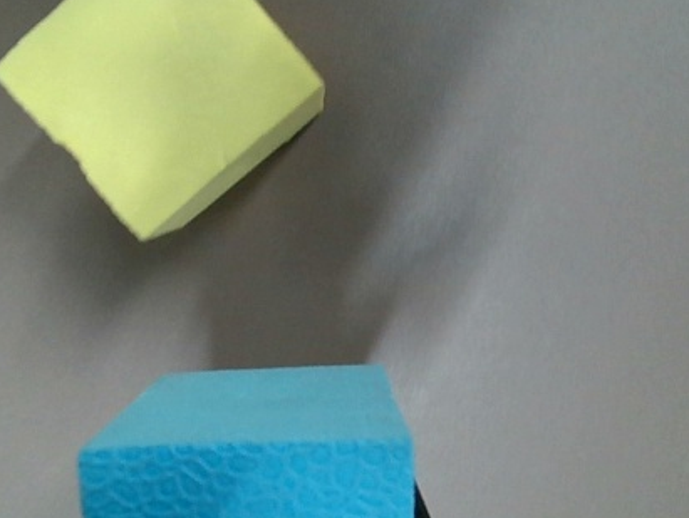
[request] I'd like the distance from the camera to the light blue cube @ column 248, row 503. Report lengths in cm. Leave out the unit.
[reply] 11.0
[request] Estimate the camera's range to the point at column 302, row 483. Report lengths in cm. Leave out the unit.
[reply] 10.9
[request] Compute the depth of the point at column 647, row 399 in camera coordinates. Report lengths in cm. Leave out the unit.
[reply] 23.5
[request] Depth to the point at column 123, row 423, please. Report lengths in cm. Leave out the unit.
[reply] 12.4
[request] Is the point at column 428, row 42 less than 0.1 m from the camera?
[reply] no
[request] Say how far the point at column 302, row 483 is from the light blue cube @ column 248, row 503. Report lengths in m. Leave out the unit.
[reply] 0.010
